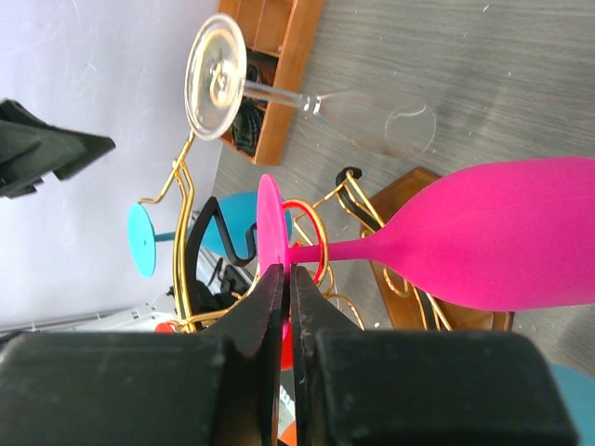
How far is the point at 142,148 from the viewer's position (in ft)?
2.525

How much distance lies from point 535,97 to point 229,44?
28.9 centimetres

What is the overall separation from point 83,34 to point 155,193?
33.8cm

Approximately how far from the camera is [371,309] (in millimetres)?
485

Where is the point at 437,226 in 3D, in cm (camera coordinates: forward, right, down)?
(16.5, 6.6, 0.0)

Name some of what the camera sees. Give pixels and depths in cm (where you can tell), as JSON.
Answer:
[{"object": "clear glass", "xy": [216, 76]}, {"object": "gold wine glass rack", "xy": [398, 279]}, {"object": "grey tabletop", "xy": [502, 65], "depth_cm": 35.2}, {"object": "pink wine glass", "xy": [502, 243]}]

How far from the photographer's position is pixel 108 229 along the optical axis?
81.4 centimetres

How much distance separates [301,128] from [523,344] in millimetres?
579

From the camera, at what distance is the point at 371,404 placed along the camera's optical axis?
3.2cm

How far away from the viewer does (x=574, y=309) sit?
0.312 m

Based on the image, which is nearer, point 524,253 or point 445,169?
point 524,253

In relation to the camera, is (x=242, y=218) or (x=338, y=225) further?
(x=338, y=225)

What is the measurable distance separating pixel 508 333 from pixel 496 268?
0.453 ft

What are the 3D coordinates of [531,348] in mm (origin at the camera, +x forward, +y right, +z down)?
(33, 22, 11)

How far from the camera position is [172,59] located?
2.346 feet

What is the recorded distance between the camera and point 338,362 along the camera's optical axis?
39mm

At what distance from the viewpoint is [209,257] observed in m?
0.839

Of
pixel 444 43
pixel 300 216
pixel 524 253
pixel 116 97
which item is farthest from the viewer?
pixel 116 97
